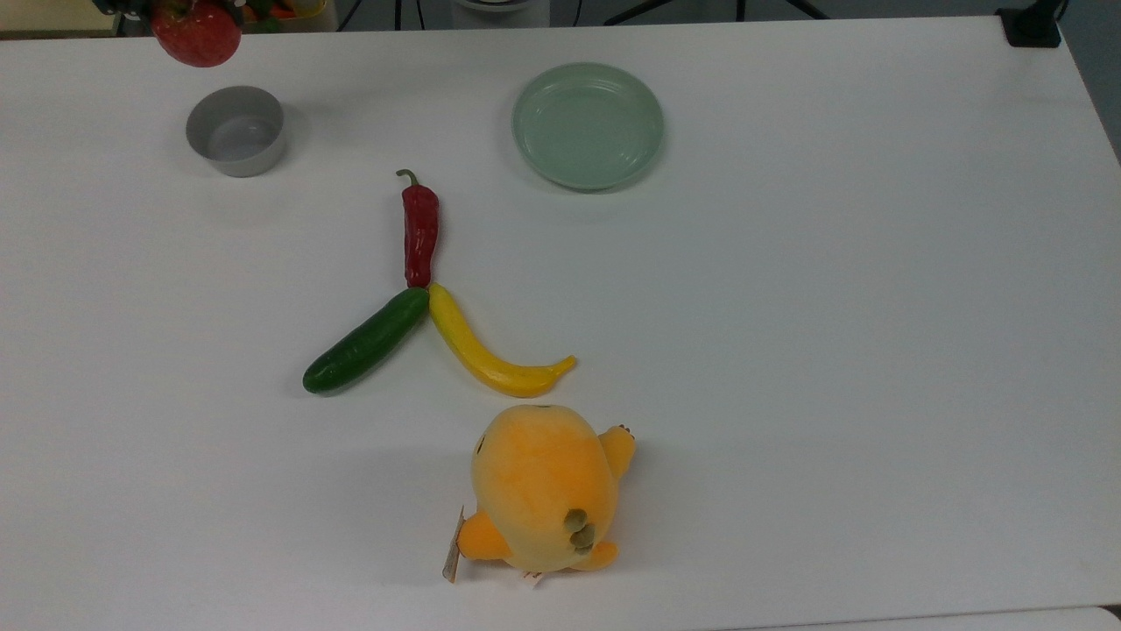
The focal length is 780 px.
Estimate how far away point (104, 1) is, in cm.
70.5
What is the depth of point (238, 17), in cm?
76.9
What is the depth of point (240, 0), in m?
0.756
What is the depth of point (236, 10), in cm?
76.0
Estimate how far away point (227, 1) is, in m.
0.737
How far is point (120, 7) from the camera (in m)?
0.724
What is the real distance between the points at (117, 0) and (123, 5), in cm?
0.7
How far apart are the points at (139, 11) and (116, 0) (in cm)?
2.1
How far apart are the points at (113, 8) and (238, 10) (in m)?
0.107
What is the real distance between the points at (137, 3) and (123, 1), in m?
0.023
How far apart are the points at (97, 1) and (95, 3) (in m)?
0.003
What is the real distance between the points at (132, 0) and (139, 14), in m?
0.033
